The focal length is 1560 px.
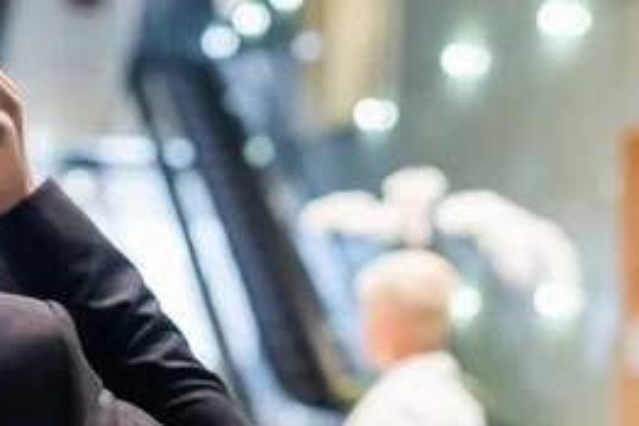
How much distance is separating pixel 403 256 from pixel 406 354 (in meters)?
0.22

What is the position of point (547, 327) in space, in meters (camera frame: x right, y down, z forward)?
(1.47, 0.75, 10.26)

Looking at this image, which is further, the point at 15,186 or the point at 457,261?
the point at 457,261

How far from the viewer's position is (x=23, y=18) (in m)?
16.4

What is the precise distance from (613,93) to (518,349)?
1908mm

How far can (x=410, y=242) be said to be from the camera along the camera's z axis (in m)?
4.67

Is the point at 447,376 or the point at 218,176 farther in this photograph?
the point at 218,176

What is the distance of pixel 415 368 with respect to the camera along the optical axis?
129 inches

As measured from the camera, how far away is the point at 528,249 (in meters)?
4.44

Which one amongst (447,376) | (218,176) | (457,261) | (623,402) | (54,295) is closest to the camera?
(54,295)

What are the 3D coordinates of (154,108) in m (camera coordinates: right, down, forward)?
(-1.60, -1.03, 15.19)

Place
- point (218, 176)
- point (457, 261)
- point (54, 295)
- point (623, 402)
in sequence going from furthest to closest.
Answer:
point (218, 176), point (457, 261), point (623, 402), point (54, 295)

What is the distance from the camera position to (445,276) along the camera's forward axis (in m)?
3.42

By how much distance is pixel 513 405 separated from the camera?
10.7 m

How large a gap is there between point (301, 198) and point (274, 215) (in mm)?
832

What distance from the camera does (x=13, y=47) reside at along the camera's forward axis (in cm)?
1642

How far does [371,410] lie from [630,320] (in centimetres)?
652

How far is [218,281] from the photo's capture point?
1195 cm

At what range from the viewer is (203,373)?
1034mm

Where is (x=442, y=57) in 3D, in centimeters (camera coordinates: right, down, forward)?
(94, -119, 1219)

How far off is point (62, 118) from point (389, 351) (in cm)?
1342

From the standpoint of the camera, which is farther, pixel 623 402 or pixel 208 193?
pixel 208 193

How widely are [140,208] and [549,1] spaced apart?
4159 mm
